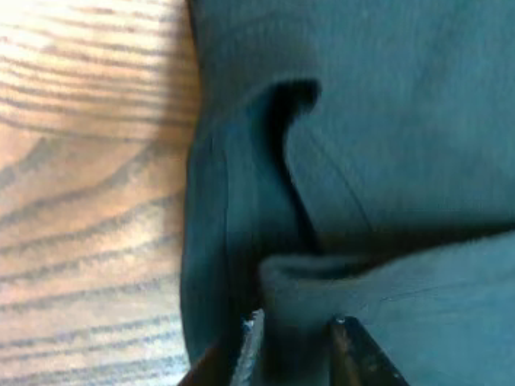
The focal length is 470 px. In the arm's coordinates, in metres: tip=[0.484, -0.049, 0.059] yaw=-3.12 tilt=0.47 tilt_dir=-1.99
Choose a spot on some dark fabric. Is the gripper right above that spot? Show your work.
Dark fabric: at (477, 159)
Spot straight below the gripper: (261, 273)
Offset right in the picture ≈ 0.079 m
Offset up in the picture ≈ 0.035 m
Picture right, in the arm's axes = (cos(yaw), sin(yaw)) = (cos(-3.12), sin(-3.12)) = (-1.000, -0.022)
Picture up, in the arm's axes = (-sin(yaw), cos(yaw)) = (0.022, -1.000)
Move = offset right * picture right + offset up * picture up = 0.079 * (-1.000, -0.022) + 0.035 * (0.022, -1.000) = (-0.078, -0.037) m
New position = tip + move = (0.484, -0.049) + (-0.078, -0.037) = (0.406, -0.086) m
Length of the move = sqrt((-0.078)^2 + (-0.037)^2) = 0.086 m
Lined up (within 0.02 m)? 0.086 >= 0.02, so no
